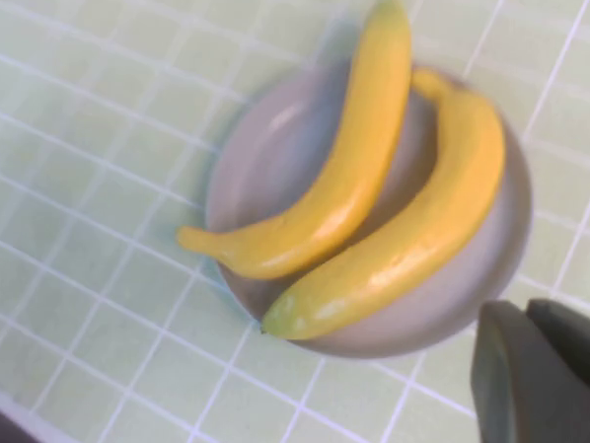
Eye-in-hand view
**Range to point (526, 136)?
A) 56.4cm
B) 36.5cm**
B) 36.5cm

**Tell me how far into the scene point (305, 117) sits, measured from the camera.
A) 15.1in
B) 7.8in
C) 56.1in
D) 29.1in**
A) 15.1in

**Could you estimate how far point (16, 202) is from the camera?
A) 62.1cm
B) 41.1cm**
B) 41.1cm

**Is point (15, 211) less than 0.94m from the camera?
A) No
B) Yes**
B) Yes

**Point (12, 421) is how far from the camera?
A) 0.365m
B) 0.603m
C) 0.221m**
A) 0.365m

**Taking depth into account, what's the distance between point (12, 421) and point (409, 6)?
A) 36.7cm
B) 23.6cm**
A) 36.7cm

